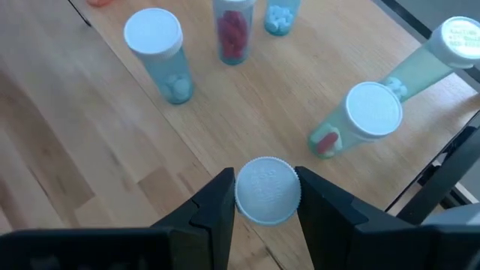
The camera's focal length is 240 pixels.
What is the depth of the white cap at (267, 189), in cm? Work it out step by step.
Physical span: about 2.6 cm
Endpoints: (267, 157), (267, 225)
Apparent span = 225 - 157 = 68 px
Depth = focal length * physical span / apparent span = 240 * 2.6 / 68 = 9.2 cm
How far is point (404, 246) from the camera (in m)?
0.043
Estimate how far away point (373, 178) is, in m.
0.162
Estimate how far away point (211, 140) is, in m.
0.163
